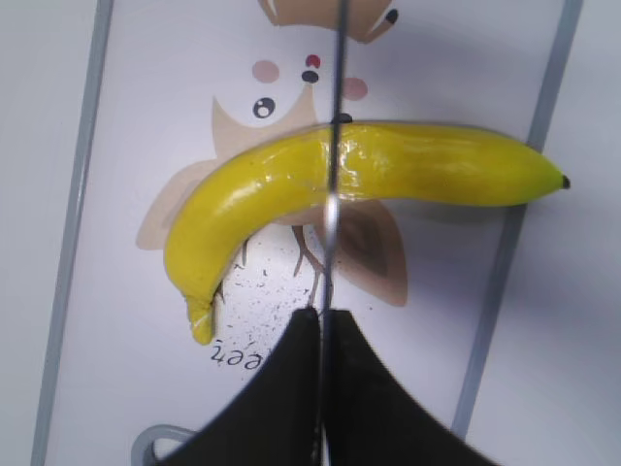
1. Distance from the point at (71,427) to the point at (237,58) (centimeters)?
around 23.0 cm
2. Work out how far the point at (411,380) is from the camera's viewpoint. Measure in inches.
around 9.9 in
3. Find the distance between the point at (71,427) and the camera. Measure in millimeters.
around 280 mm
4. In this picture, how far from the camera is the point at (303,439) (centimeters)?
around 7.2 cm
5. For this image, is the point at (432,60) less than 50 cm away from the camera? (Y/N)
Y
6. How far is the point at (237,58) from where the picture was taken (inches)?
around 9.3 in
